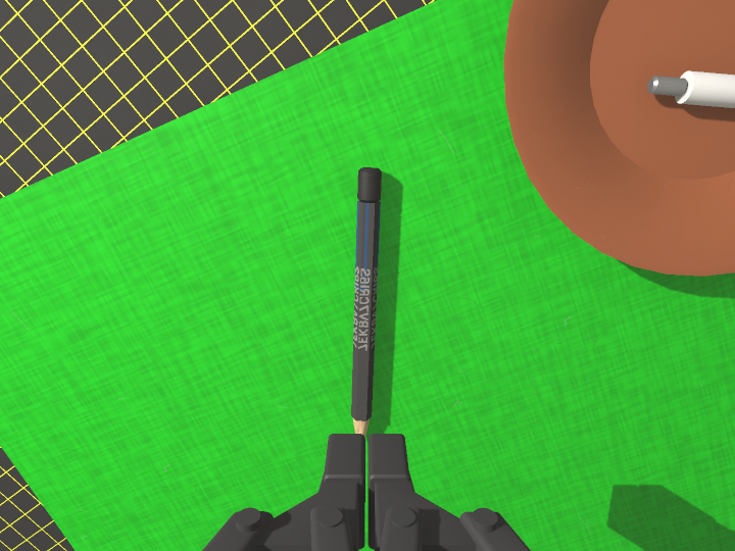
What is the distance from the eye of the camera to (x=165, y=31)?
0.174 meters

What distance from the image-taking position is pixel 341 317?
0.201 metres

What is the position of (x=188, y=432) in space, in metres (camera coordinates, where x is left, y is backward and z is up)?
(0.075, -0.216, -0.065)

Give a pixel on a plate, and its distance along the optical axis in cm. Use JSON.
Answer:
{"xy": [625, 135], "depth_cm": 17.7}

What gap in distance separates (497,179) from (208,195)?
4.10 inches

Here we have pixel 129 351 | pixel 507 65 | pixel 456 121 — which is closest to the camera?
pixel 507 65

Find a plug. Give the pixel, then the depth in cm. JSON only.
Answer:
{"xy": [697, 89], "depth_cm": 16.3}

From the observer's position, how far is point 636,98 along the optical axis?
0.570 ft

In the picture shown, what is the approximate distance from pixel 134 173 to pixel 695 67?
19.5 centimetres

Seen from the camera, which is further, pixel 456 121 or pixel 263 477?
pixel 263 477

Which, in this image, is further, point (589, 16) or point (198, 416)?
point (198, 416)

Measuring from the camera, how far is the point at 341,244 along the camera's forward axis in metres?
0.193

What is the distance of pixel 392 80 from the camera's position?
0.176 metres

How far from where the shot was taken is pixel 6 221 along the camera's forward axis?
0.626 ft

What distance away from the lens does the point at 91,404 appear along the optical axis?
0.212 meters

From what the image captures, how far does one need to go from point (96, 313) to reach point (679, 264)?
21.4cm

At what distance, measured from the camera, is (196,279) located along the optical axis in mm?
197

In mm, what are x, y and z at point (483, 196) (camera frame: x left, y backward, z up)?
(-42, -187, 29)

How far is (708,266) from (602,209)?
42 millimetres

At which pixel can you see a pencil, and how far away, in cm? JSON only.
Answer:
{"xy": [365, 295], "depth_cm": 19.0}
